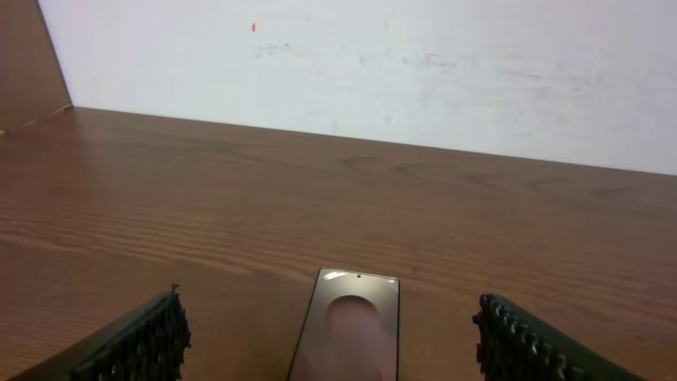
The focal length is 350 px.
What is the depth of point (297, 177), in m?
0.48
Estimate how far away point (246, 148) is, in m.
0.54
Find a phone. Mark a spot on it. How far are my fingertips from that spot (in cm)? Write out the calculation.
Where the fingertips would meet: at (336, 312), depth ≈ 9.5 cm
Phone: at (346, 345), depth ≈ 26.9 cm
Forward = object depth - fingertip depth = 26.9 - 9.5 = 17.4 cm
Right of the fingertips ≈ 0.6 cm
Down from the fingertips ≈ 8.7 cm
Total distance = √(forward² + right² + down²) = √(17.4² + 0.6² + 8.7²) = 19.5 cm
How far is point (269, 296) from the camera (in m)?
0.30
